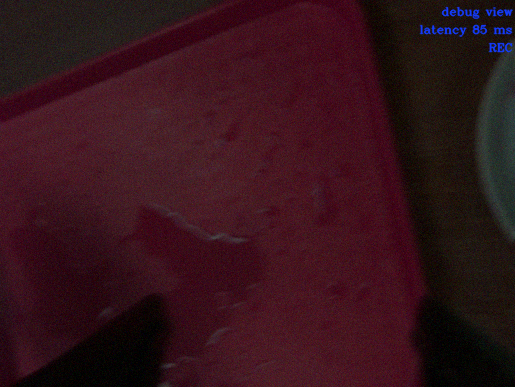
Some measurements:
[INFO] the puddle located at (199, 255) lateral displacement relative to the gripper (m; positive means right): -0.071
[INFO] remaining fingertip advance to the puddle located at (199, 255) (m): 0.171
